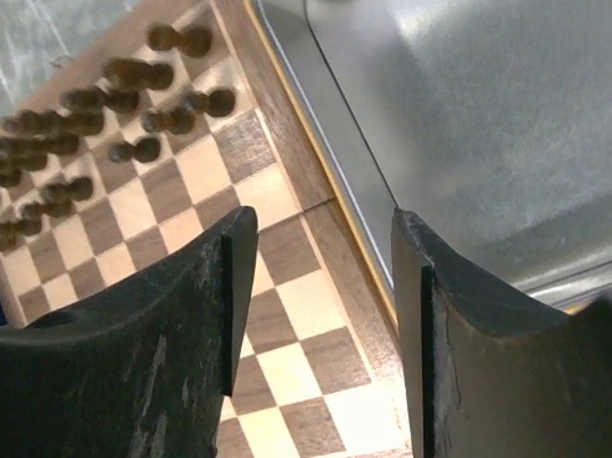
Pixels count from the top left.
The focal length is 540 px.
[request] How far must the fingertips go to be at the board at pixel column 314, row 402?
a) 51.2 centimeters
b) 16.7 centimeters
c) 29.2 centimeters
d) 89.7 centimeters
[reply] b
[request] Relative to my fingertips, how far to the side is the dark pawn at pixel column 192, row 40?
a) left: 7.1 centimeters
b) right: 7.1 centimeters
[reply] a
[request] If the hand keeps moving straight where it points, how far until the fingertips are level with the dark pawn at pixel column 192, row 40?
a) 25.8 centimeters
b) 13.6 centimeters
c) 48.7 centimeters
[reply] b
